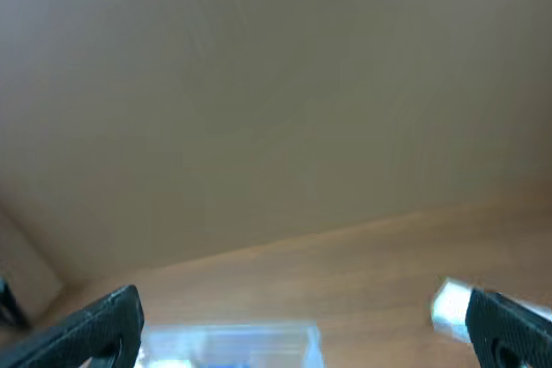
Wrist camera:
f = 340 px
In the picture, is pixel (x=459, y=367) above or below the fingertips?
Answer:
Pixel (x=459, y=367) appears below the fingertips in the picture.
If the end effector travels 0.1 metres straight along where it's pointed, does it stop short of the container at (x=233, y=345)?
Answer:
yes
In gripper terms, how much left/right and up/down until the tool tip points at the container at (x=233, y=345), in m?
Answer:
The move is 0.102 metres left and 0.297 metres down.
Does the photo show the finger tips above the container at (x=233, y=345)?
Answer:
Yes.
